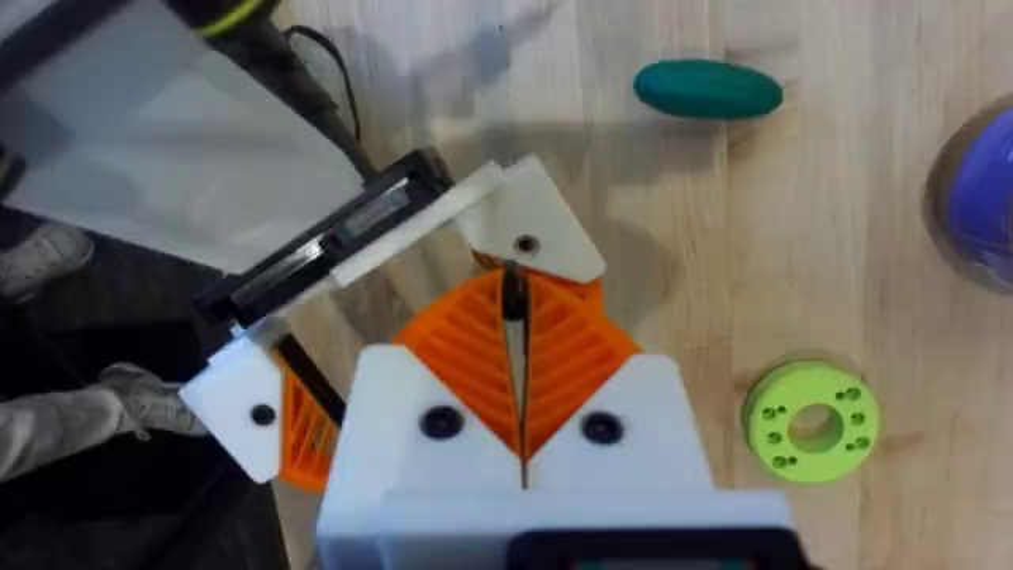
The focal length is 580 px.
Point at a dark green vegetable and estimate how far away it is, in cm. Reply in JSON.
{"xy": [690, 87], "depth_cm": 34.8}
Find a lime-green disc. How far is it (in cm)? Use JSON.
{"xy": [814, 456], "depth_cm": 40.6}
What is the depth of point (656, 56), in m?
0.37
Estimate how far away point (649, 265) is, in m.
0.40
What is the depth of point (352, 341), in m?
0.43
